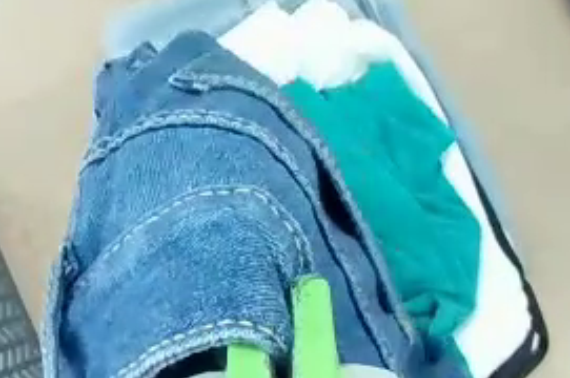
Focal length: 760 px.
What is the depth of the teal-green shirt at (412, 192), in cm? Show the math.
Physical size ≈ 15.2 cm
Edge pixels: (351, 83), (475, 303)
Apparent size = √((475 − 351)² + (303 − 83)²) = 253 px
Depth = focal length × physical size / apparent size = 760 × 15.2 / 253 = 45.7 cm
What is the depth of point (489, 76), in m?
0.480
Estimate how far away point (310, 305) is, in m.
0.135
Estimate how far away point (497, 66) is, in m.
0.480
